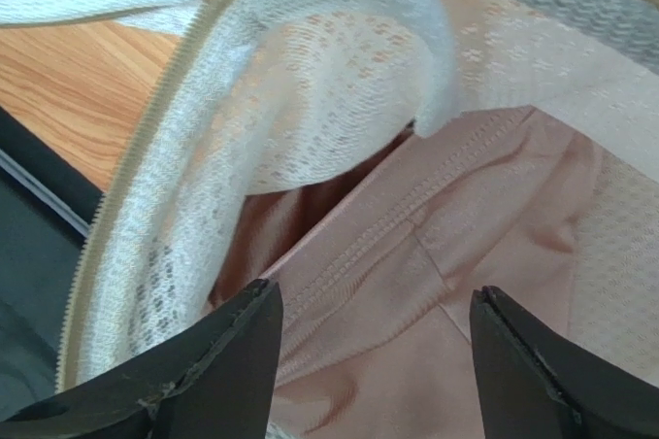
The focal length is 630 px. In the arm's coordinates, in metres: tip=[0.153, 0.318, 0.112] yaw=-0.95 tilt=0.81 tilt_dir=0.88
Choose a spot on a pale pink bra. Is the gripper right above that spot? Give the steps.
Pale pink bra: pixel (446, 254)
Spot straight below the gripper: (423, 261)
Gap right in the picture ≈ 0.008 m
Gap up in the picture ≈ 0.002 m
Picture right, in the arm's axes = (cos(yaw), sin(yaw)) = (cos(-0.95), sin(-0.95)) = (0.582, -0.813)
Picture up, in the arm's axes = (-sin(yaw), cos(yaw)) = (0.813, 0.582)
Move = gap right × picture right + gap up × picture up = 0.008 × (0.582, -0.813) + 0.002 × (0.813, 0.582) = (0.006, -0.005) m
Target = tip + move = (0.153, 0.318) + (0.006, -0.005) = (0.159, 0.313) m
Distance to move = √(0.006² + (-0.005)²) = 0.008 m
Lined up (within 0.02 m)? 0.008 < 0.02, so yes
